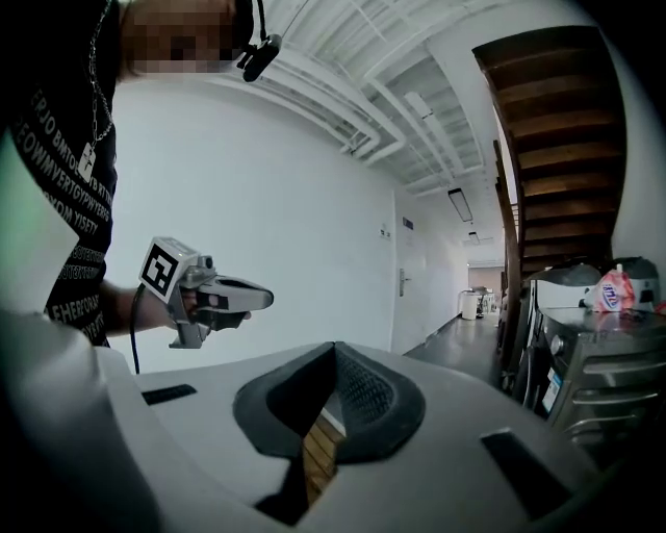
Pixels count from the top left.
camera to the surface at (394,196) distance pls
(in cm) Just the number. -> 184
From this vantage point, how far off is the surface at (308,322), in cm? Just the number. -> 107
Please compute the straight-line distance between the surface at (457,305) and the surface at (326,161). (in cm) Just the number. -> 496
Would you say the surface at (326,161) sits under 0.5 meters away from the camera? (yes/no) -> No
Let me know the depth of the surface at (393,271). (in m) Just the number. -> 1.73
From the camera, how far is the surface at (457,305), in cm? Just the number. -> 383
